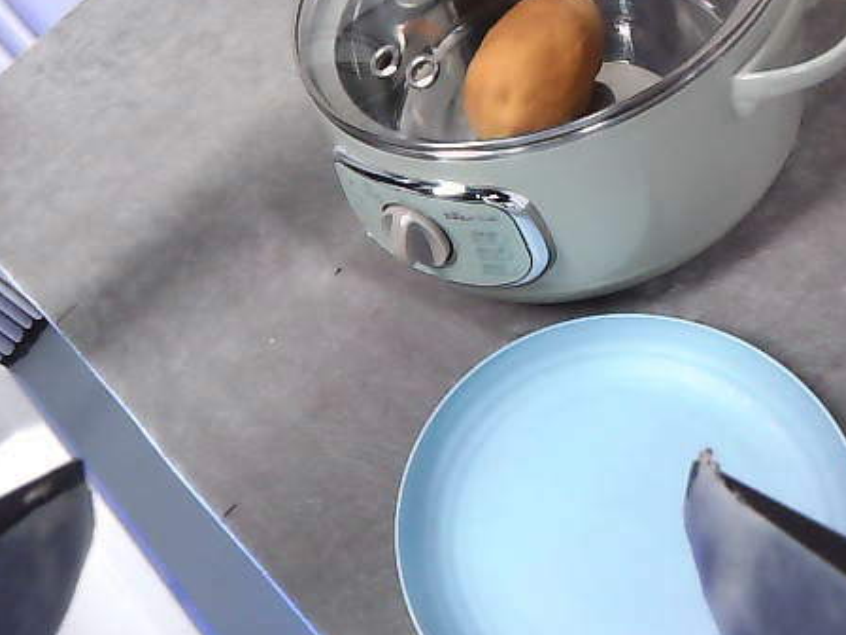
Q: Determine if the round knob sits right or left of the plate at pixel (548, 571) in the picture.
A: Left
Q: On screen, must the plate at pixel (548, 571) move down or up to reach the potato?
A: Up
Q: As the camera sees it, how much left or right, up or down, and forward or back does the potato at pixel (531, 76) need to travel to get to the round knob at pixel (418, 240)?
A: 5.6 centimeters left, 8.2 centimeters down, 0.9 centimeters back
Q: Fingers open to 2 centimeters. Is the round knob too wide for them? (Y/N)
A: Y
